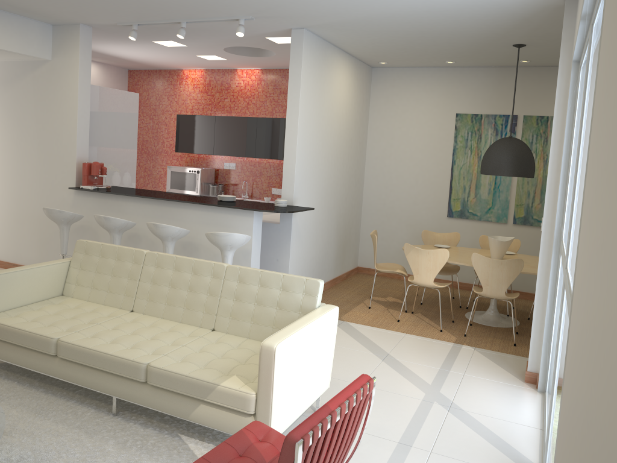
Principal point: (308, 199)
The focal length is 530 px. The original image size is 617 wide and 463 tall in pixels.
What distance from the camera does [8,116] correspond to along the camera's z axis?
7038 mm

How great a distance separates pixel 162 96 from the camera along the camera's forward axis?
32.3 ft

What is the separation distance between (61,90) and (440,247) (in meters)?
5.16

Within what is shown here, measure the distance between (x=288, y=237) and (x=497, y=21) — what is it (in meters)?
3.13

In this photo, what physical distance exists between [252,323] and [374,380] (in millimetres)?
1611

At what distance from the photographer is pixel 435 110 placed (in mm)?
7806

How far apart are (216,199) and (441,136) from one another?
140 inches

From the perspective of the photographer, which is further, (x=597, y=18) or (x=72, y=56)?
(x=72, y=56)

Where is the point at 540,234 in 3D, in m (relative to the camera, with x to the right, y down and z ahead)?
(3.17, 0.47, 7.31)

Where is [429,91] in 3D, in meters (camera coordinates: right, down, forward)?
(1.77, -1.59, 7.83)

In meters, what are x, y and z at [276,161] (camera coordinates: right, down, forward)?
(-0.54, -0.64, 8.94)

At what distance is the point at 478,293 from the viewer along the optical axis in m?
5.61

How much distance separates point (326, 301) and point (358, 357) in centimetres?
184

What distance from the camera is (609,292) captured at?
1.92 feet

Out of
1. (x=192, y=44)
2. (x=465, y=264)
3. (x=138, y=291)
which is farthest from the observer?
(x=192, y=44)

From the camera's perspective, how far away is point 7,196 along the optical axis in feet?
23.4

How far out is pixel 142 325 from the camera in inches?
159

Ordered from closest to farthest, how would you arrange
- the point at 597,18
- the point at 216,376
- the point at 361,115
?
the point at 597,18 → the point at 216,376 → the point at 361,115

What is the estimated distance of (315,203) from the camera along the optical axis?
21.8ft

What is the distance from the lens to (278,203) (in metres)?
5.90

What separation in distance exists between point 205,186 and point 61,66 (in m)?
3.21

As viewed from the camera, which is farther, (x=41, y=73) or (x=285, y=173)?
(x=41, y=73)

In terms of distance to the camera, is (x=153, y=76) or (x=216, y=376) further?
(x=153, y=76)
